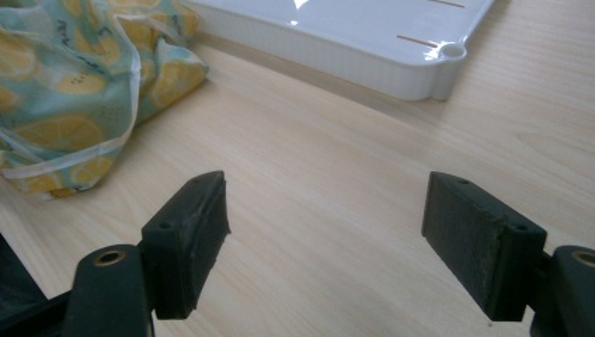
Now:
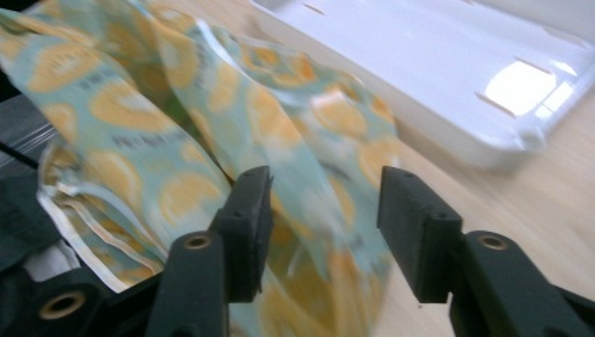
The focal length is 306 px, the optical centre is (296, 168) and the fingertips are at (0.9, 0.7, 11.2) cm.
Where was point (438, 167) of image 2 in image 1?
[373, 108]
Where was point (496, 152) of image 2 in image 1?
[426, 74]
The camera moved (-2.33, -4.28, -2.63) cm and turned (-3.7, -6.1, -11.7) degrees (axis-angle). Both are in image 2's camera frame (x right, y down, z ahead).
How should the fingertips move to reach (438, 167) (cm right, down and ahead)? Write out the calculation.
Match in image 1: (373, 108)
Lens distortion: small
Without the rotation = (373, 108) rotated by (3.7, 6.1, 11.7) degrees = (423, 106)
Disparity in y = 106 - 167 = -61 px
Pixels from centre = 106 - 168 = -62 px
Depth = (focal length · move down - pixels from centre · move ahead) / disparity = (306 · (-4.28) - (-62) · (-2.63)) / (-61) = (-1309.68 - 163.06) / (-61) = -1472.74 / (-61) = 24.1 cm
Right of the camera = (x - centre x) · depth / focal length = (438 - 296) · 24.1 / 306 = 11.2 cm
Down from the camera = (y - centre y) · depth / focal length = (167 - 168) · 24.1 / 306 = -0.1 cm
Offset = (right, down, depth) - fingertips = (11.2, -0.1, 24.1) - (0.9, 0.7, 11.2) = (10.3, -0.8, 12.9) cm
Between the fingers? no
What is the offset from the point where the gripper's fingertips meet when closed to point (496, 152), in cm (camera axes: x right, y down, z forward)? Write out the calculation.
Match in image 1: (426, 74)
Lens distortion: small
Without the rotation = (426, 74) rotated by (3.7, 6.1, 11.7) degrees = (490, 80)
Disparity in y = 80 - 152 = -72 px
Pixels from centre = 80 - 168 = -88 px
Depth = (focal length · move down - pixels from centre · move ahead) / disparity = (306 · (-4.28) - (-88) · (-2.63)) / (-72) = (-1309.68 - 231.44) / (-72) = -1541.12 / (-72) = 21.4 cm
Right of the camera = (x - centre x) · depth / focal length = (496 - 296) · 21.4 / 306 = 14.0 cm
Down from the camera = (y - centre y) · depth / focal length = (152 - 168) · 21.4 / 306 = -1.1 cm
Offset = (right, down, depth) - fingertips = (14.0, -1.1, 21.4) - (0.9, 0.7, 11.2) = (13.1, -1.8, 10.2) cm
Between the fingers? no
